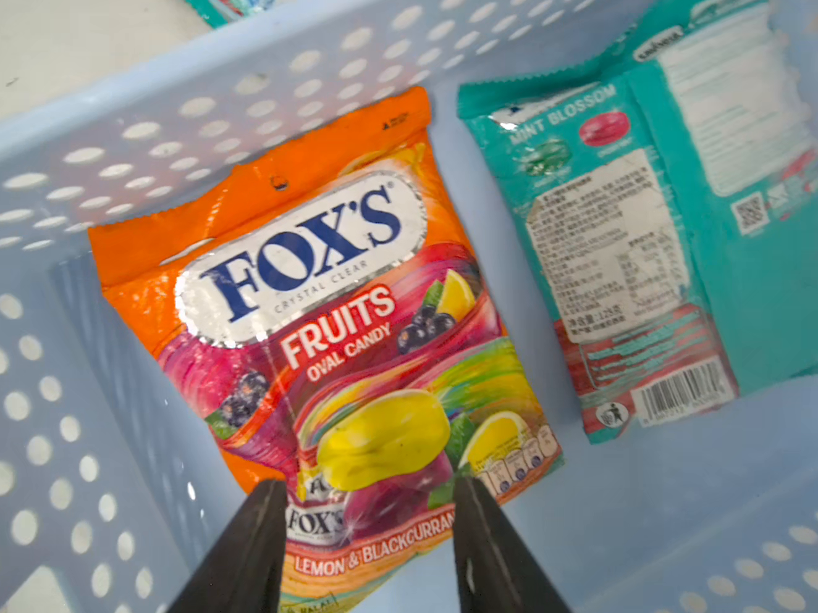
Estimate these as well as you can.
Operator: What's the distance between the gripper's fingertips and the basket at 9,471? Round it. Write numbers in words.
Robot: Four inches.
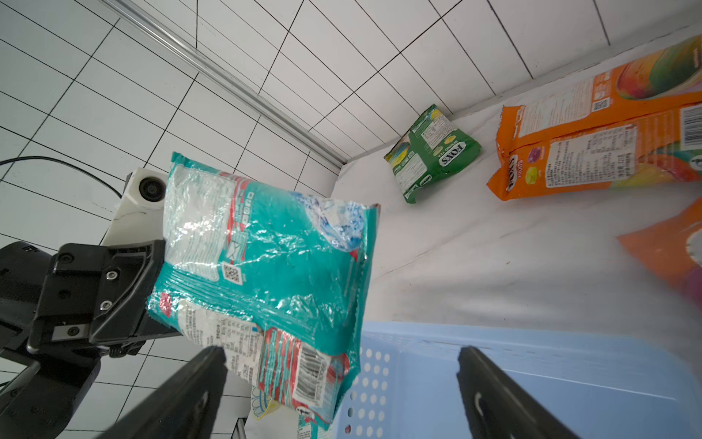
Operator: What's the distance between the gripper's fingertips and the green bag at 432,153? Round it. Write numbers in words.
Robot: Fifteen inches.
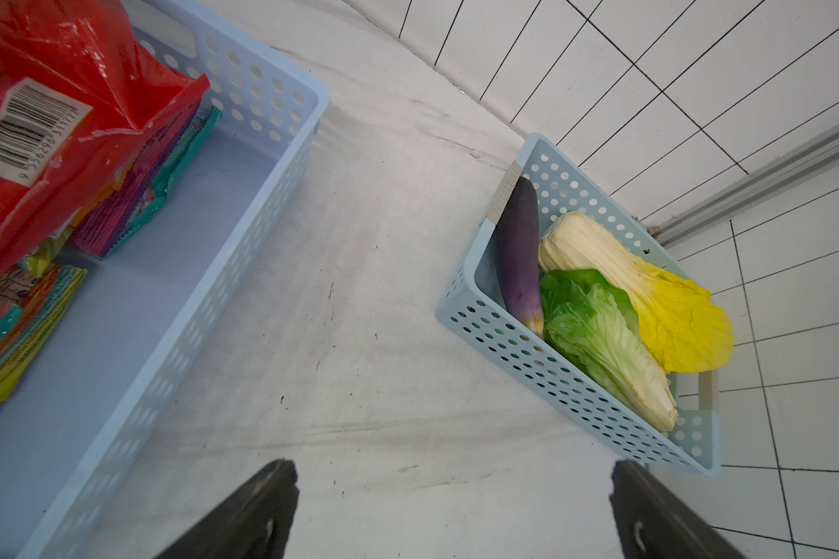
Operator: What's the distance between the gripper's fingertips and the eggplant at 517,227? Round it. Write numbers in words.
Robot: Eleven inches.
